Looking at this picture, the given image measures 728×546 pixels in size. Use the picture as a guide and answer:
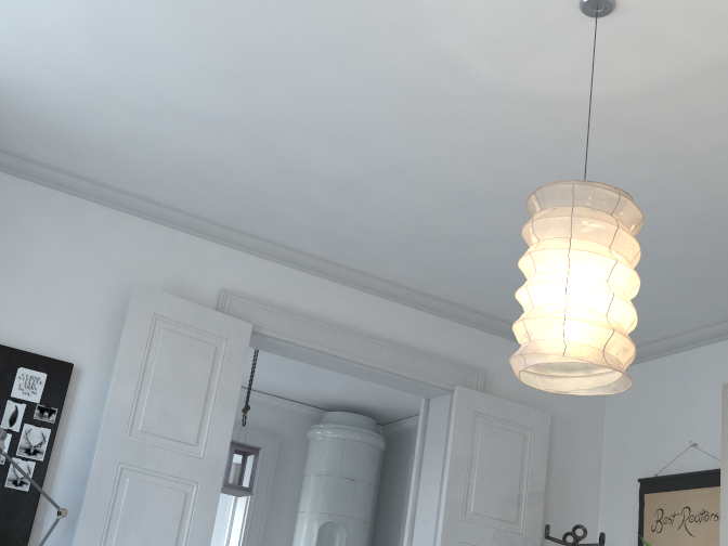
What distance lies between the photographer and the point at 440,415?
18.2 feet

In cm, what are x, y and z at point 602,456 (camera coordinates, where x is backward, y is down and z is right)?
(-591, 113, 147)

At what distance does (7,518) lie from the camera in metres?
4.16

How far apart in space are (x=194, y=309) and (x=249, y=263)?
49 cm

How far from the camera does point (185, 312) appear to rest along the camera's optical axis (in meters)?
4.75

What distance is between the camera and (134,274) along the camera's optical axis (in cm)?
482

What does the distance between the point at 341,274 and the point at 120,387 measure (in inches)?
56.2

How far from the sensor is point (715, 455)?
5.13 meters

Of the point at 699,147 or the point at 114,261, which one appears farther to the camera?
the point at 114,261

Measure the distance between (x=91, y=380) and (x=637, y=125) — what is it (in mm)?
2725

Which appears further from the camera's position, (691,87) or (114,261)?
(114,261)

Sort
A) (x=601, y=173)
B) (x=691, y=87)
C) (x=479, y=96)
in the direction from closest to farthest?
1. (x=691, y=87)
2. (x=479, y=96)
3. (x=601, y=173)

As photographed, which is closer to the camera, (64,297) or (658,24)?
(658,24)

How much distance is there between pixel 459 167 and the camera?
4116mm

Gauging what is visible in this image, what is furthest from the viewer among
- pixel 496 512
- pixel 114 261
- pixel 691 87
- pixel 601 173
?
pixel 496 512

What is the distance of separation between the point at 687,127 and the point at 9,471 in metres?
3.18

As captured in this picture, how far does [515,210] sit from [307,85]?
123cm

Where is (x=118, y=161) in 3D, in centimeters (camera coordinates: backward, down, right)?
(-452, -52, -116)

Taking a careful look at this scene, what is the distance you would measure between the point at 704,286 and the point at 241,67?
2.65 meters

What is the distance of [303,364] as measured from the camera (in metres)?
7.18

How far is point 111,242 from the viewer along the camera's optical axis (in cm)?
481

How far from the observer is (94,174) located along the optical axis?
4691 mm

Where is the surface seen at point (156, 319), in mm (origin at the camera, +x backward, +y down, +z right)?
(-4652, 224, -1010)
